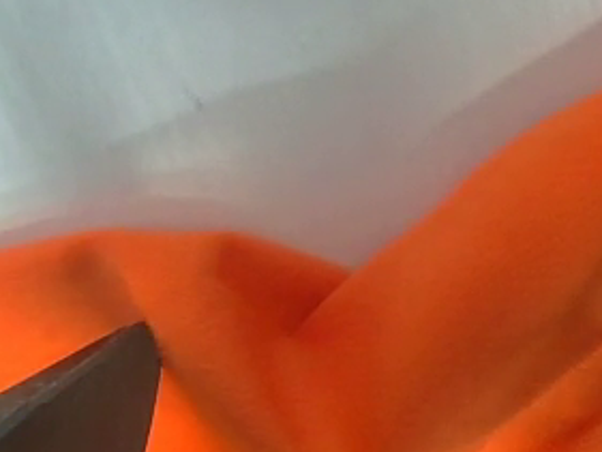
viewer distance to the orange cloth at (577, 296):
12.8 centimeters
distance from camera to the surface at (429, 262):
13.3 centimeters
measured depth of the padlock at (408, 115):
No padlock in this image
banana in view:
No
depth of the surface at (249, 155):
14.4 centimeters
